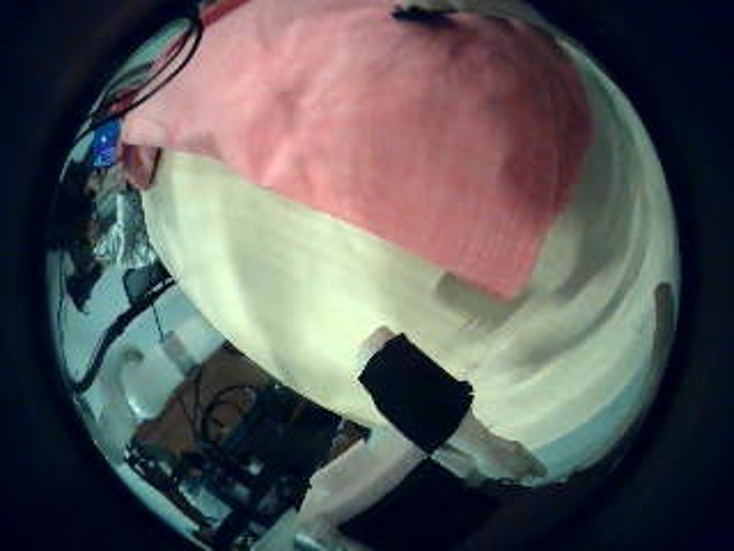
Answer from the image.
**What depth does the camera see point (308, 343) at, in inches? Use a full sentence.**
In this image, the depth of point (308, 343) is roughly 5.1 in.

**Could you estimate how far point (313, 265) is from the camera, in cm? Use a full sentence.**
Measured from the camera, point (313, 265) is 8.8 cm away.

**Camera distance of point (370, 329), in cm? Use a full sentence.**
From the lens, point (370, 329) is about 9.4 cm away.

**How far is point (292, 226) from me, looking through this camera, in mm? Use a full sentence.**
The z-distance from the camera to point (292, 226) is 81 mm.

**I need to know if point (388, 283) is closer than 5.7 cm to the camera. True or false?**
false

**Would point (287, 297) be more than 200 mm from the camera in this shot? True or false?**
false

